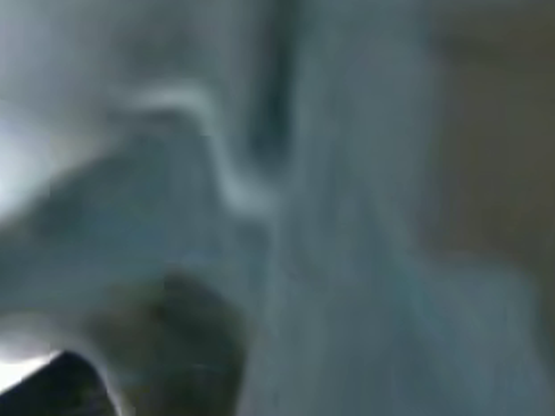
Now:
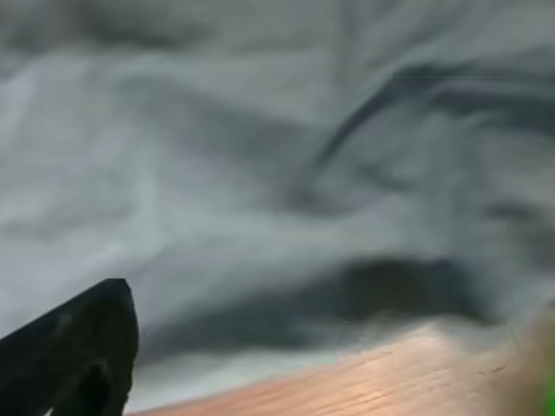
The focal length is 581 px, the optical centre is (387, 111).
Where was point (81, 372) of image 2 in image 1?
on the gripper
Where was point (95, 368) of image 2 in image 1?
on the gripper
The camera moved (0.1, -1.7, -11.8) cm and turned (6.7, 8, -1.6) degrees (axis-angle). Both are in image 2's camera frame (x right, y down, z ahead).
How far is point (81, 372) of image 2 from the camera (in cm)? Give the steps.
Same point in image 1: it moves with the camera, so can't triangulate
Estimated depth ≈ 7.9 cm
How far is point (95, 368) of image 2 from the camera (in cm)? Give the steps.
Same point in image 1: it moves with the camera, so can't triangulate
Estimated depth ≈ 8.3 cm
